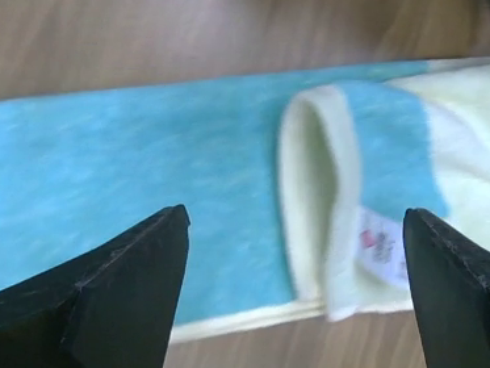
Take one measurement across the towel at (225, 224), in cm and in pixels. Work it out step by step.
Real span ≈ 12.4 cm
Endpoints: (211, 81), (236, 329)
Span in the image = sqrt((236 - 211)^2 + (329 - 81)^2) = 249 px
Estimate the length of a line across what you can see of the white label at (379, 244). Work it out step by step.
Real span ≈ 3.6 cm
Endpoints: (376, 213), (384, 282)
Span in the image = sqrt((384 - 376)^2 + (282 - 213)^2) = 69 px
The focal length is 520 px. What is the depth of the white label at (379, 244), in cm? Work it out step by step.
Distance from the camera = focal length * real span / span in the image = 520 * 3.6 / 69 = 27.1 cm
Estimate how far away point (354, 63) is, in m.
0.271
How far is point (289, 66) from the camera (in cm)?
26.2
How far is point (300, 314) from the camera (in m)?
0.265
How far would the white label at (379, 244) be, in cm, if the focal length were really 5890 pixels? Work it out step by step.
Distance from the camera = focal length * real span / span in the image = 5890 * 3.6 / 69 = 307.3 cm
